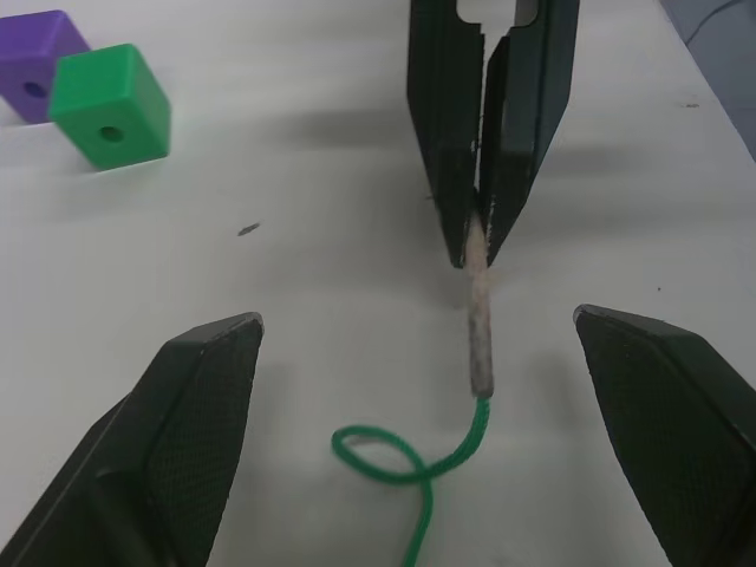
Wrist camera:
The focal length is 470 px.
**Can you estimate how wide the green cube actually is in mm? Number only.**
43

